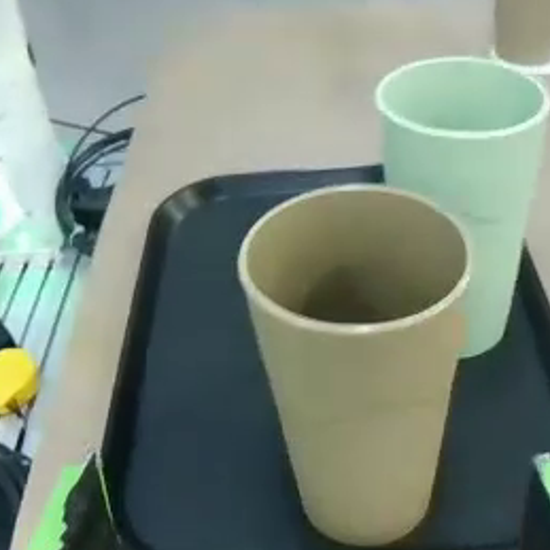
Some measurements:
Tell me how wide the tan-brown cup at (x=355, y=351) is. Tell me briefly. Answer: Somewhere near 7.3 centimetres.
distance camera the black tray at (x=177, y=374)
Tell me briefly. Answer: Around 45.2 centimetres.
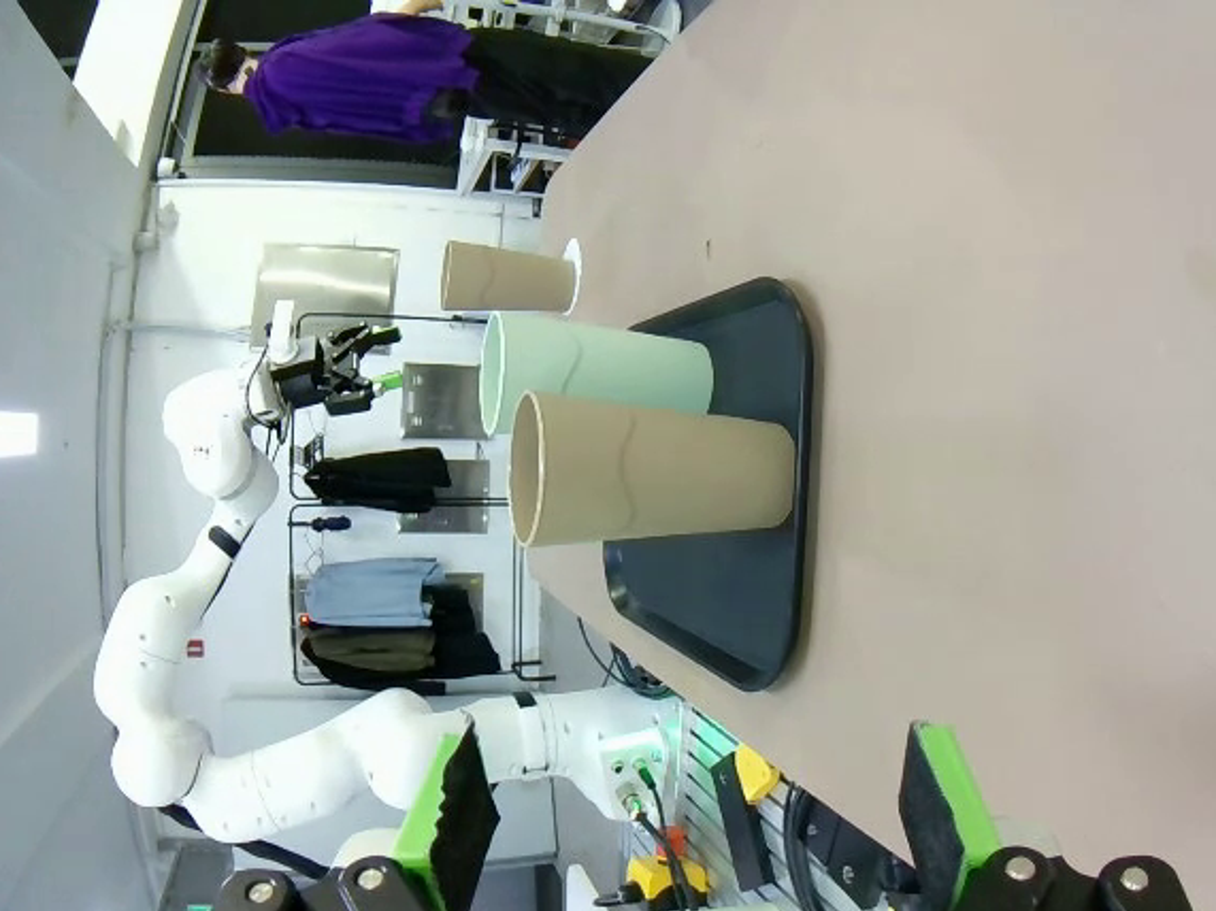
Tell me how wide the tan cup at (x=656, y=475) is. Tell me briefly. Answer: Somewhere near 7.0 centimetres.
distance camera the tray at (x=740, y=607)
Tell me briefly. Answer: Around 51.8 centimetres.
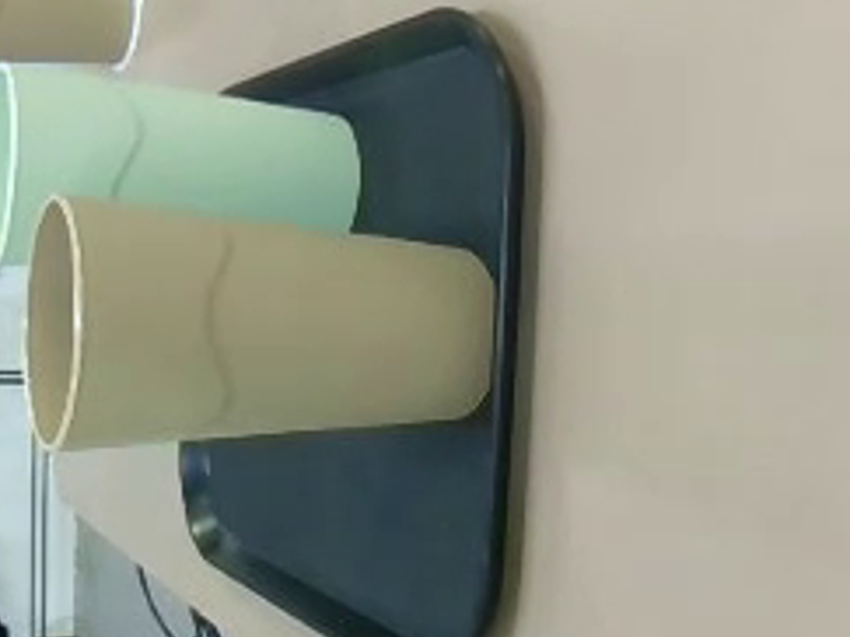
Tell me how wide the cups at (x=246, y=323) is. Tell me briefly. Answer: Somewhere near 7.1 centimetres.
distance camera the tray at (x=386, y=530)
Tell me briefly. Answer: Around 53.0 centimetres.
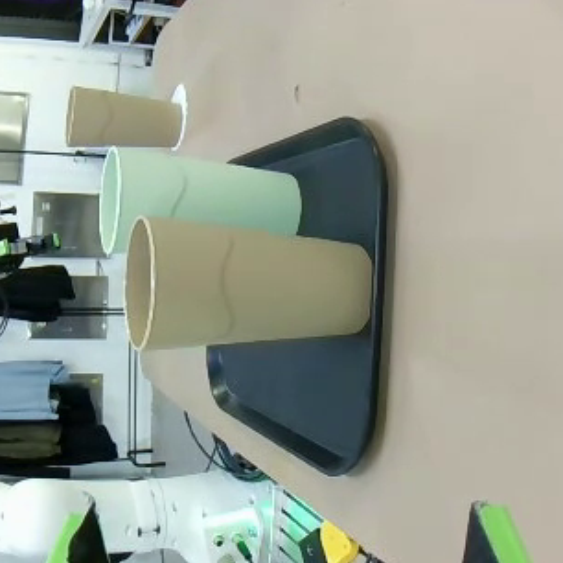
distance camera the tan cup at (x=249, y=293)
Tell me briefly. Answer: Around 40.8 centimetres.
